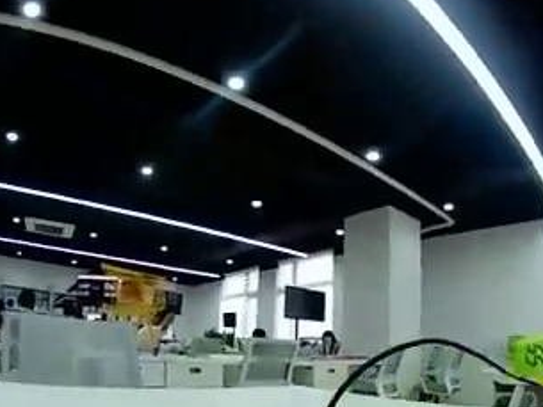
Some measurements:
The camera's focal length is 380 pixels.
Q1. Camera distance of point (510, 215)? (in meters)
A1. 4.16 metres

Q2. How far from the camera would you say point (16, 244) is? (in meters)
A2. 5.28 metres

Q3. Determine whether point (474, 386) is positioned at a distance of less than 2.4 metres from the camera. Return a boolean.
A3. false

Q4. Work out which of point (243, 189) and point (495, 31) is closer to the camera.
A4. point (495, 31)

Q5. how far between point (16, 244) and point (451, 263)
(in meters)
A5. 6.89 metres

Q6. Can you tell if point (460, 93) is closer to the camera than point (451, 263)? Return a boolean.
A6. true

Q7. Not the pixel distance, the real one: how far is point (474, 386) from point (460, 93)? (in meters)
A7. 3.04 metres

